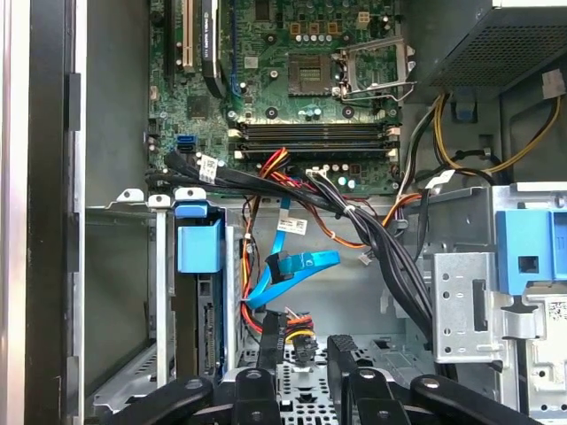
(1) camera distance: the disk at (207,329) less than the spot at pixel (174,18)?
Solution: yep
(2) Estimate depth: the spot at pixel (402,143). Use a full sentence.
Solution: The range from the camera to the spot at pixel (402,143) is 34.8 cm.
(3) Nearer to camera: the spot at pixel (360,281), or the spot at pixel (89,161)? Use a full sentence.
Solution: Between the spot at pixel (89,161) and the spot at pixel (360,281), the nearer to the camera turns out to be the spot at pixel (89,161).
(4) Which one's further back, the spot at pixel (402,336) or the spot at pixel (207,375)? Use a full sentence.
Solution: In terms of distance to the camera, between the spot at pixel (402,336) and the spot at pixel (207,375) the larger belongs to the spot at pixel (402,336).
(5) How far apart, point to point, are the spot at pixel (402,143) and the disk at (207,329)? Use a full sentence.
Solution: The spot at pixel (402,143) and the disk at (207,329) are 25.9 cm apart.
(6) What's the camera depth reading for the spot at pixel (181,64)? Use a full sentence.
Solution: The estimated depth of the spot at pixel (181,64) from the camera is 33.6 cm.
